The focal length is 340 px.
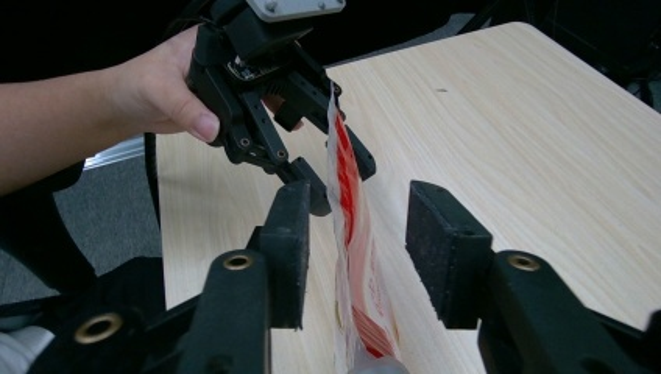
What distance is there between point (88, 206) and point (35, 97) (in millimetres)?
1034

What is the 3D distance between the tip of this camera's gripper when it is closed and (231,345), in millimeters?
69

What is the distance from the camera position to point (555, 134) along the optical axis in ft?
1.310

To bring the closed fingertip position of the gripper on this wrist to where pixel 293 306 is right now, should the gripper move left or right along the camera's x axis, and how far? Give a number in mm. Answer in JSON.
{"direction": "left", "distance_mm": 17}

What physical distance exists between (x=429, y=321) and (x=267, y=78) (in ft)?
0.758

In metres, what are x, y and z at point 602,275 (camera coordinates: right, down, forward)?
(0.242, 0.079, 0.299)

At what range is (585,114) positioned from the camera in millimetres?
416

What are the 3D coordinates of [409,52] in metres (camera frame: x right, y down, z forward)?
(0.120, -0.203, 0.510)

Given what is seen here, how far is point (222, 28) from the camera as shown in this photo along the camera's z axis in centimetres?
19.4

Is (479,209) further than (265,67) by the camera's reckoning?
Yes

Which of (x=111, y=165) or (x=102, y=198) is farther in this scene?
(x=111, y=165)

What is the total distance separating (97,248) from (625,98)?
1267 millimetres

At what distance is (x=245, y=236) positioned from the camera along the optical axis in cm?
34.0

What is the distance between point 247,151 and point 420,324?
203mm

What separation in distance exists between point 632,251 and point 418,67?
0.328 m

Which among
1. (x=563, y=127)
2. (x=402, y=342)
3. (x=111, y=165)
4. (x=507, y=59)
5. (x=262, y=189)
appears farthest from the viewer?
(x=111, y=165)

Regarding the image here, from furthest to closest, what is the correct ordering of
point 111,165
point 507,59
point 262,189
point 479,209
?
point 111,165 → point 507,59 → point 262,189 → point 479,209

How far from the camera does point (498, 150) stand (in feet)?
1.276

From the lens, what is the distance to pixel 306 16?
0.611 feet

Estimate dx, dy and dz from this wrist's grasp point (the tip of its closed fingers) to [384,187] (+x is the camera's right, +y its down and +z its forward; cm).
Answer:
(5.0, -0.5, 25.5)

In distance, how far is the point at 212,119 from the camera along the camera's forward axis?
20.3cm

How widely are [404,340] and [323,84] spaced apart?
21.2 centimetres

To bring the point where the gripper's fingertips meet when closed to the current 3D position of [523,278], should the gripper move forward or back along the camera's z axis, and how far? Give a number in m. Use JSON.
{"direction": "back", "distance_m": 0.047}

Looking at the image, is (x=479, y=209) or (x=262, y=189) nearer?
(x=479, y=209)

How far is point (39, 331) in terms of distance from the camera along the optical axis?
13.25 inches

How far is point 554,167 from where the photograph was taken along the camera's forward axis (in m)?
0.371

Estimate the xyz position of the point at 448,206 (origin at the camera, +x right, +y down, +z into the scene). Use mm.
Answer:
(31, 5, 87)
